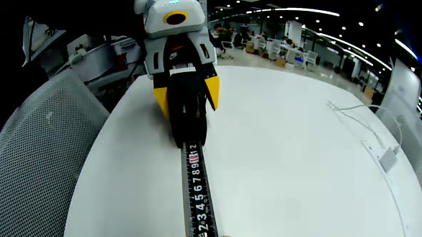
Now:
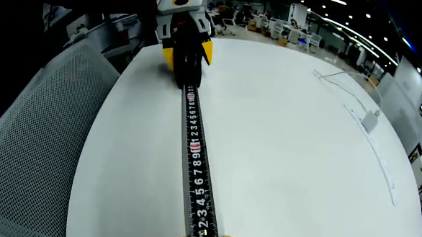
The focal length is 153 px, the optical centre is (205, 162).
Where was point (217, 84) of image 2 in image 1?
[224, 137]
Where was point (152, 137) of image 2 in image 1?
[143, 226]
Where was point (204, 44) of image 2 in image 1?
[208, 81]
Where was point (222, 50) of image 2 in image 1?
[225, 79]
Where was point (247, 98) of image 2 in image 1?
[263, 158]
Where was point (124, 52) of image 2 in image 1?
[121, 79]
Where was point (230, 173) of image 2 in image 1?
out of view
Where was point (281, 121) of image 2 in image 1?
[306, 189]
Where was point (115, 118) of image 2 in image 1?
[98, 185]
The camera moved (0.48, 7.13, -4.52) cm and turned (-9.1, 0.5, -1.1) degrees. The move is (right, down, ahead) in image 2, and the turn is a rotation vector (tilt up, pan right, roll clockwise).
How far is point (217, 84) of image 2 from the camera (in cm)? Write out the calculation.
In image 1: (224, 137)
Lens distortion: too large to triangulate
Depth by eye ≈ 24.6 cm
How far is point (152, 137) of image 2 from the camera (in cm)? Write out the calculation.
In image 1: (143, 226)
Lens distortion: too large to triangulate
Depth by eye ≈ 18.2 cm
